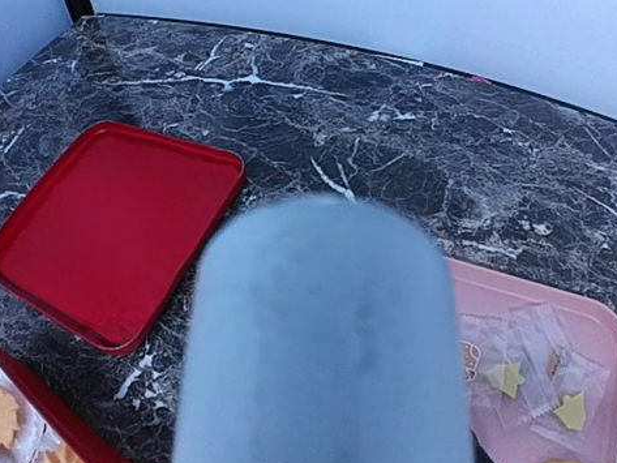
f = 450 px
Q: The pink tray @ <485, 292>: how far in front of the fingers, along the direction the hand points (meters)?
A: approximately 0.171 meters
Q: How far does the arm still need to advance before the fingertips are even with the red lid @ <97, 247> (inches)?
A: approximately 8.1 inches
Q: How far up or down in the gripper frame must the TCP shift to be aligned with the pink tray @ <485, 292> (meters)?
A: down: 0.087 meters
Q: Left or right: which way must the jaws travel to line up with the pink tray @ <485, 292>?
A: right
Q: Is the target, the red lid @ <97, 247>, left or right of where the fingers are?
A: left
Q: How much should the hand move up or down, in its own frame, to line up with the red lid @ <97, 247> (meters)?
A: down: 0.074 meters
